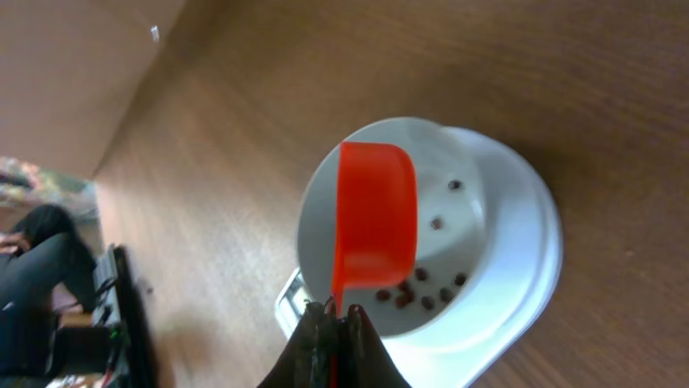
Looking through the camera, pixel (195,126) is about 56.9 centimetres away.
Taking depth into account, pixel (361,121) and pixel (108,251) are 54.3 centimetres apart.
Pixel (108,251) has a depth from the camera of 61.6 centimetres.
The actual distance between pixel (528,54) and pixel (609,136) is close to 8.5 centimetres.
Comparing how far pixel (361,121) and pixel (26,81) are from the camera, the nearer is pixel (361,121).
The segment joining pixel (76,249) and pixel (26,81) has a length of 95.6 centimetres.
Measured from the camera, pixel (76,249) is 143.1 centimetres away.
